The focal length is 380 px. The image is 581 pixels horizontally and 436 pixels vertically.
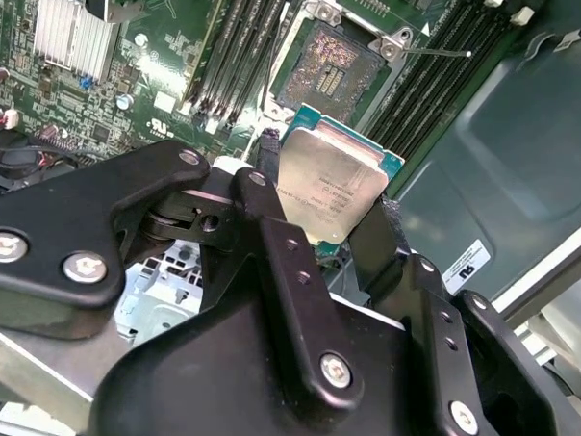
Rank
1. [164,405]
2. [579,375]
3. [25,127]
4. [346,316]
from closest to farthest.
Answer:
[164,405], [346,316], [25,127], [579,375]

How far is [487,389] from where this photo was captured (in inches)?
3.82

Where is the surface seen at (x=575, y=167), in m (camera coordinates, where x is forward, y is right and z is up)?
(0.161, 0.122, 0.021)

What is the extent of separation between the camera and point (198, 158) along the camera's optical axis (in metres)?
0.106

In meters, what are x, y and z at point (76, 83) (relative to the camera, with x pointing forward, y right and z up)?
(0.264, -0.150, 0.094)

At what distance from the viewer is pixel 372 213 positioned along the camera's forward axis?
0.149 m

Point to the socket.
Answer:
(328, 65)

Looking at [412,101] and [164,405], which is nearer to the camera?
[164,405]

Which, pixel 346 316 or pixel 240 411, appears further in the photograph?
pixel 346 316

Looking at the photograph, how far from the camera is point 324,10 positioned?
0.229 metres

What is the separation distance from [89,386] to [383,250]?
0.101 metres

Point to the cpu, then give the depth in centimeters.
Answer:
[333, 177], 14.3 centimeters

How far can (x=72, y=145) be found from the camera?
11.45 inches

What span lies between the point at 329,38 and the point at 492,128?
11.5cm

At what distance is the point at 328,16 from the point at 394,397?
0.220 m

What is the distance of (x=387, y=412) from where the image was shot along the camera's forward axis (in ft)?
0.226

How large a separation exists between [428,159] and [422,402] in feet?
0.772

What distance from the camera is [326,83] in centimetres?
25.4

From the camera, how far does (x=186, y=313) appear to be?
0.269 m
